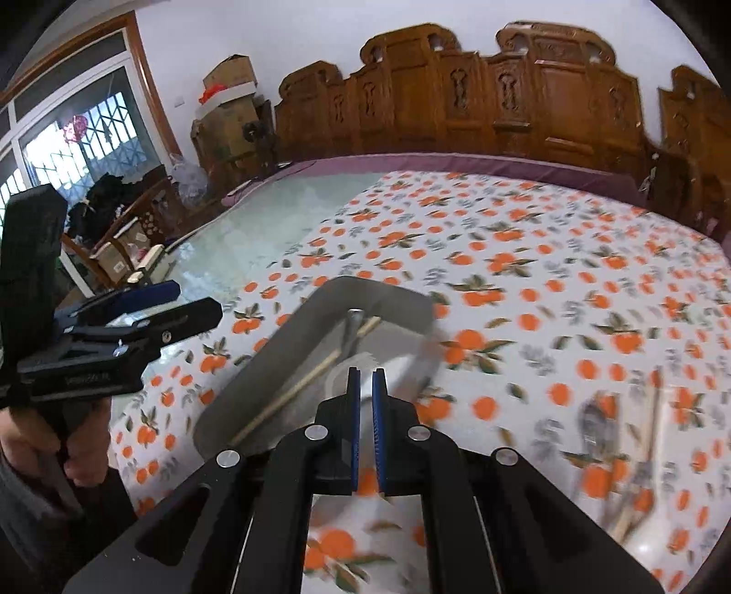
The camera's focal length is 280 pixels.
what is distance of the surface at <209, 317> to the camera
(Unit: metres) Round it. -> 0.14
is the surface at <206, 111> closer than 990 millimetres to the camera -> No
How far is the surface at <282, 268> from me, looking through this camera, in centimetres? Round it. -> 43
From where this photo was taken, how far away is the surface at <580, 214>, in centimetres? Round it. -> 35
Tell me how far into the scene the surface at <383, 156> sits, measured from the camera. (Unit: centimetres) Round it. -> 122
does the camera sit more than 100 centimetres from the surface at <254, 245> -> No
